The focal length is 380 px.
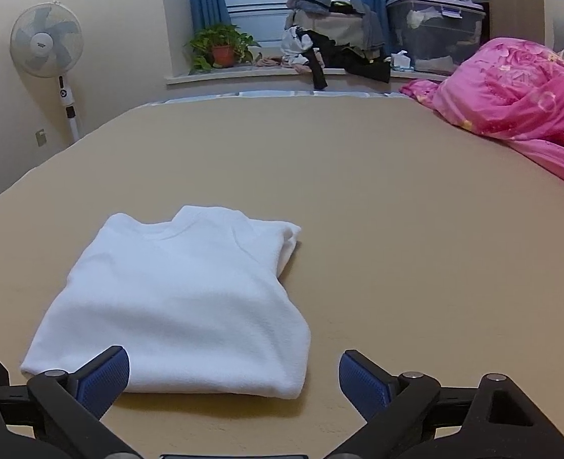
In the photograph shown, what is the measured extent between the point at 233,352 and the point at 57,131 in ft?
7.86

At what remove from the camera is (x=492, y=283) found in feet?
1.37

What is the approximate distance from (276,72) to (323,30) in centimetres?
42.8

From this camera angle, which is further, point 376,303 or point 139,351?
point 376,303

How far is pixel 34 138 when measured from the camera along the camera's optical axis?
192.3 centimetres

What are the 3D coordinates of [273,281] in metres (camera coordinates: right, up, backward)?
(-0.007, -0.044, -0.321)

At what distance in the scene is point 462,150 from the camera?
2.949 feet

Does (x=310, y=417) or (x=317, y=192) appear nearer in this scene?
(x=310, y=417)

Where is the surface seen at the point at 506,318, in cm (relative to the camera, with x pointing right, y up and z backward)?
(25.2, -9.1, -36.1)

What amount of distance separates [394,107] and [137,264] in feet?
4.05

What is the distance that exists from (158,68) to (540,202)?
83.12 inches

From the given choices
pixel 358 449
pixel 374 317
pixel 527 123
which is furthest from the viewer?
pixel 527 123

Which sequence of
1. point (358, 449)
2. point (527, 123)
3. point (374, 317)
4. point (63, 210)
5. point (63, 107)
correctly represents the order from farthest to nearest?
point (63, 107) > point (527, 123) > point (63, 210) > point (374, 317) > point (358, 449)

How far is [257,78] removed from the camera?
2118 mm

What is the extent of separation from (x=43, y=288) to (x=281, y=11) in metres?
2.67

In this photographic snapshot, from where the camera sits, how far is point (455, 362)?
0.32 metres

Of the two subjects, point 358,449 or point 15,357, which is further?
point 15,357

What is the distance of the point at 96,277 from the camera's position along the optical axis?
0.35 m

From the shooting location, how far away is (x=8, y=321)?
0.36 meters

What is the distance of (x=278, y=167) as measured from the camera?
771 mm

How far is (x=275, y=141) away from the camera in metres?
0.93

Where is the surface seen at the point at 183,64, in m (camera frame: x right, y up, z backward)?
(-0.615, 1.098, -2.275)

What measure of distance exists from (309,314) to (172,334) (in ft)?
0.48
